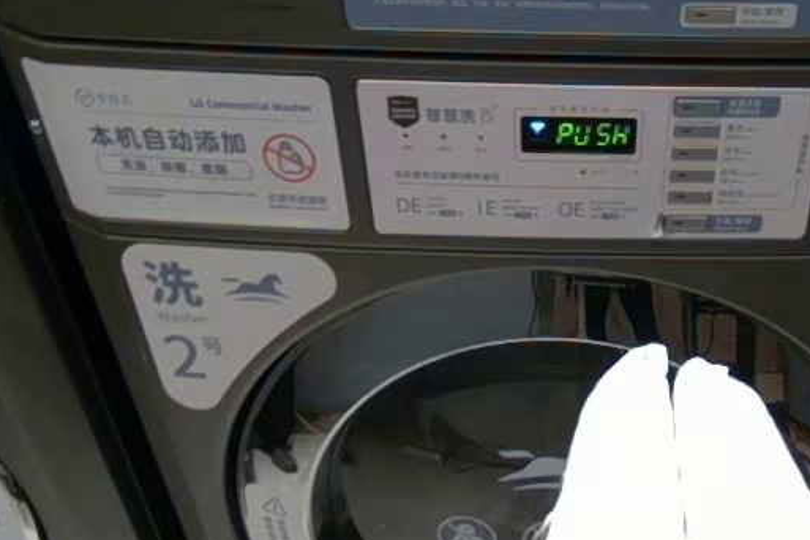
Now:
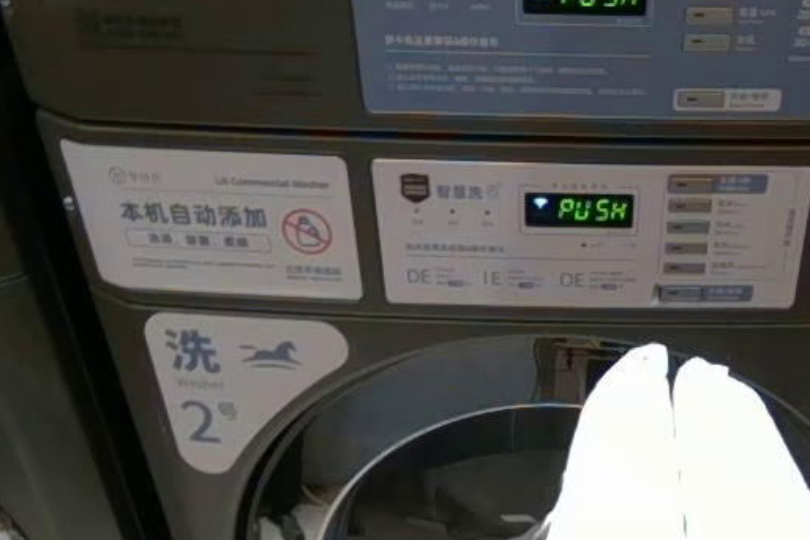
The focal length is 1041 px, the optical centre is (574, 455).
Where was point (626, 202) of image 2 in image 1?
[628, 127]
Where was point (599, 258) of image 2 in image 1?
[599, 186]
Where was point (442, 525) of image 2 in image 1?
[438, 454]
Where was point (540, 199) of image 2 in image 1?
[537, 123]
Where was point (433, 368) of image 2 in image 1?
[425, 301]
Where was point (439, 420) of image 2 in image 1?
[433, 355]
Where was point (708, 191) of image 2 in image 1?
[716, 115]
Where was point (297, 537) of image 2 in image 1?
[291, 467]
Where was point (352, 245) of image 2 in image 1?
[338, 172]
